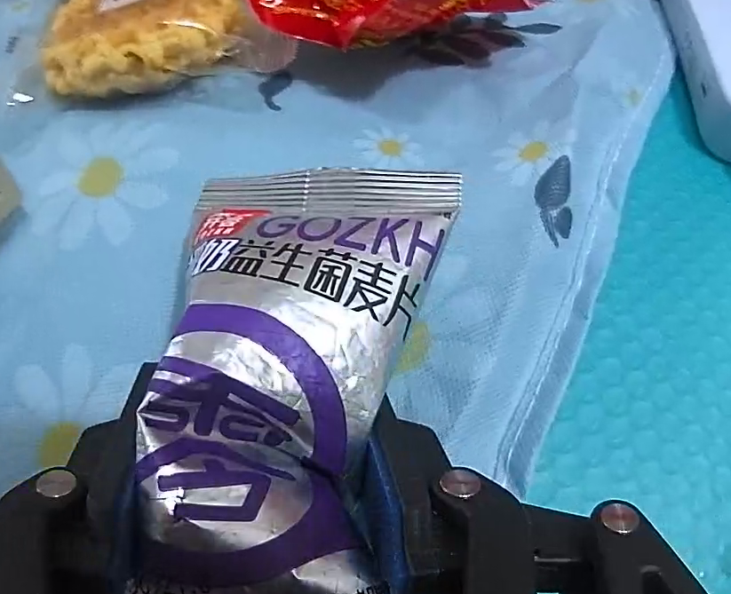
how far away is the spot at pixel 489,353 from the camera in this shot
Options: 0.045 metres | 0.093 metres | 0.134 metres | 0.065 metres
0.134 metres
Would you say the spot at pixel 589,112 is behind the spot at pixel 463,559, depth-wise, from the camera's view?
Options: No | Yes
Yes
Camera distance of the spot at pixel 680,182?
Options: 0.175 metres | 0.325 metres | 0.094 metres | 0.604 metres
0.175 metres
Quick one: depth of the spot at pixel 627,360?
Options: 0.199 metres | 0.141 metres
0.141 metres
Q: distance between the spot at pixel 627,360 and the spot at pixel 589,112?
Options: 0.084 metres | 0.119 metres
0.084 metres
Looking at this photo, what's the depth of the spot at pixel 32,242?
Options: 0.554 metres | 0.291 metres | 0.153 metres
0.153 metres
